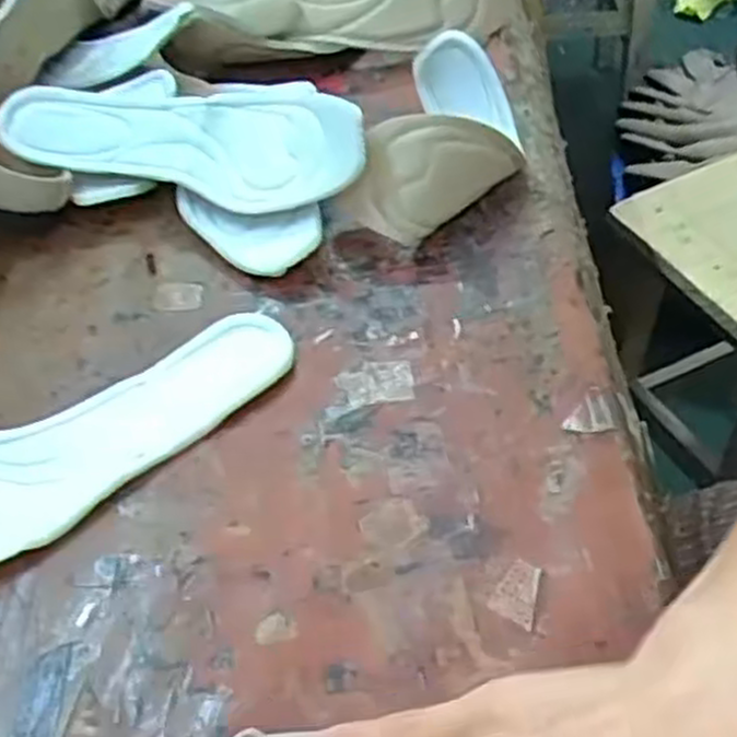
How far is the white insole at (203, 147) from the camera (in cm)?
51.7
